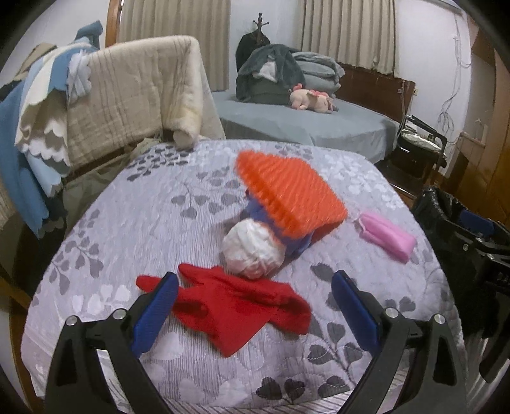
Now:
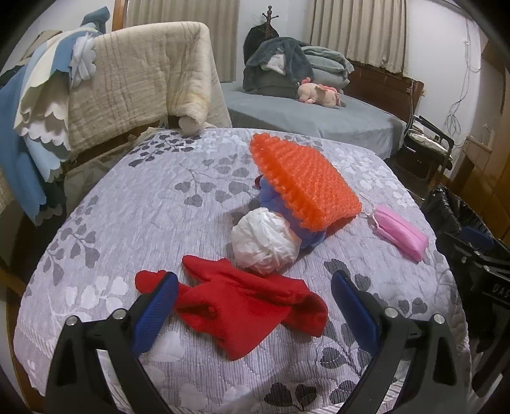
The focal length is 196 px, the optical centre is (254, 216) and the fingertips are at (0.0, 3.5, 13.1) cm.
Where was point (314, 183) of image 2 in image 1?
[294, 194]
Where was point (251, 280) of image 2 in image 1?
[240, 284]
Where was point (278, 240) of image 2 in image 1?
[263, 247]
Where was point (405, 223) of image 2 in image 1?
[391, 226]
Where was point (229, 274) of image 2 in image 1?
[221, 279]
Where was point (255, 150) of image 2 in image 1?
[240, 166]
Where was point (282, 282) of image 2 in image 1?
[268, 286]
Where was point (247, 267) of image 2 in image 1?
[237, 272]
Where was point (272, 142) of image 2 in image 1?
[256, 158]
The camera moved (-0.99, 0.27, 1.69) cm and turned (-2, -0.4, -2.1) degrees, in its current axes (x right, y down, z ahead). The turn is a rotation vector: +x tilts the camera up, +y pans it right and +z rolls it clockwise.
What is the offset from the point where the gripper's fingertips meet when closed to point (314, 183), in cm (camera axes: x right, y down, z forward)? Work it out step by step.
Same point in image 1: (294, 194)
Lens distortion: too large to triangulate
Depth by eye ≈ 14.9 cm
Right of the camera ≈ 4.7 cm
Down from the camera ≈ -2.7 cm
Offset = (right, down, depth) − fingertips = (4.7, -2.7, 14.9) − (0.0, 3.5, 13.1) = (4.7, -6.2, 1.8) cm
Between the fingers? no
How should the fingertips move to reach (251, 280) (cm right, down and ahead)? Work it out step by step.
Same point in image 1: (240, 284)
Lens distortion: small
Corrected for the turn = (240, 284) rotated by (2, 0.4, 2.1) degrees = (239, 276)
Disparity in x = 239 − 251 = -12 px
Pixels from centre = 239 − 254 = -15 px
Depth = (focal length × move right − pixels from centre × move ahead) / disparity = (196 × (-0.99) − (-15) × 1.69) / (-12) = (-194.04 − (-25.35)) / (-12) = -168.69 / (-12) = 14.1 cm
Right of the camera ≈ -0.3 cm
Down from the camera ≈ 4.8 cm
Offset = (right, down, depth) − fingertips = (-0.3, 4.8, 14.1) − (0.0, 3.5, 13.1) = (-0.3, 1.3, 1.0) cm
Between the fingers? maybe
